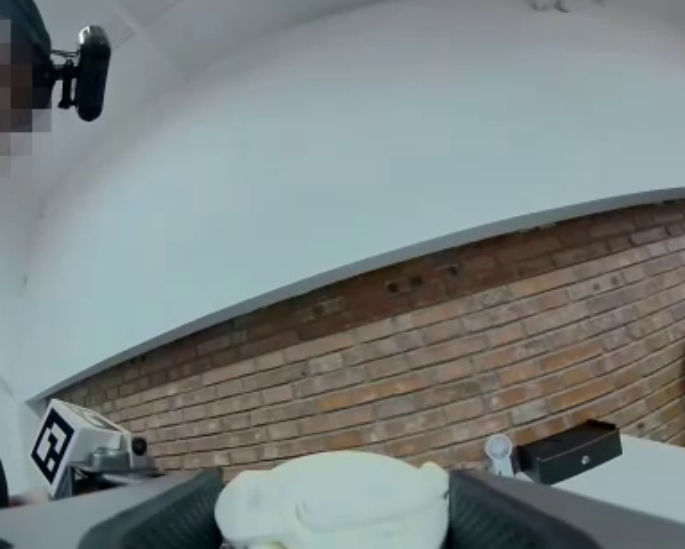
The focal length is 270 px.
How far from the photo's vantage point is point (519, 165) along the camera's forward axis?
729mm

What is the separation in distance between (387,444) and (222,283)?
2.260 ft

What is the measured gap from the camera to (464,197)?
0.726 meters

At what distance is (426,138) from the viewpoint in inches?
32.65

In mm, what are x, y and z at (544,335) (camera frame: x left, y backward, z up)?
(-586, -663, -150)

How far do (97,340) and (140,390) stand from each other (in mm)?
288

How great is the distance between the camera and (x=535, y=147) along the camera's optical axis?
0.741 meters

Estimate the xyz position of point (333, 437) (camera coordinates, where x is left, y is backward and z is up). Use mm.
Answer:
(25, -687, -469)

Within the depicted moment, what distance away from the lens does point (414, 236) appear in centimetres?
71.4

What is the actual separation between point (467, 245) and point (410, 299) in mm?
252

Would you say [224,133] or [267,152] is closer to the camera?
[267,152]

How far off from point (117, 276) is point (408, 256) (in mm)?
1159

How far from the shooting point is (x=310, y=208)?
822 mm

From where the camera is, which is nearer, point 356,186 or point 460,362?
point 460,362

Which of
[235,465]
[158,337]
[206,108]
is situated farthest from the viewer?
[206,108]

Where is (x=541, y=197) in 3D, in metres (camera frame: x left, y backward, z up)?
(-0.553, -0.678, 0.239)

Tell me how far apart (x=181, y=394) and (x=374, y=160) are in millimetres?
1060

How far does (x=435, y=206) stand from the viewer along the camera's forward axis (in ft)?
2.408

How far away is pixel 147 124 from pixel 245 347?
151.6 centimetres

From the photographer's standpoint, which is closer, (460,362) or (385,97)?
(460,362)

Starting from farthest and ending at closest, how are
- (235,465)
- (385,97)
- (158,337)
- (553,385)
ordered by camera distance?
(385,97) → (158,337) → (235,465) → (553,385)

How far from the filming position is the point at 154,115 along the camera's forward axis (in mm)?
1371

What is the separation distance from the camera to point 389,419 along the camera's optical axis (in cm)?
67.5
